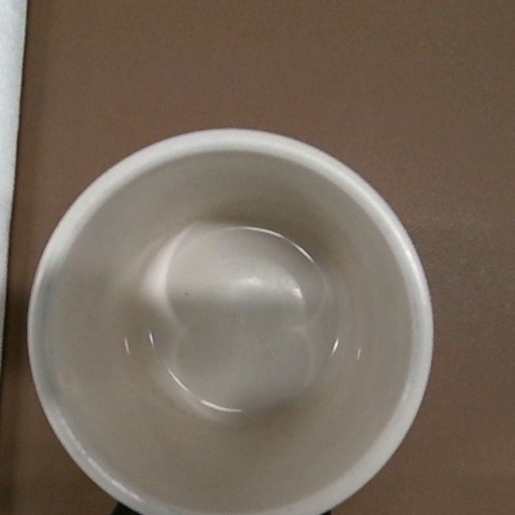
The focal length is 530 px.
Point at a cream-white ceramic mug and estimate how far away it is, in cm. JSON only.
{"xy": [232, 312], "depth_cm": 20.3}
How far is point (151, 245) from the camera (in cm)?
18.5
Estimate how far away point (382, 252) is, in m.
0.125
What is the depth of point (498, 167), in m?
0.199
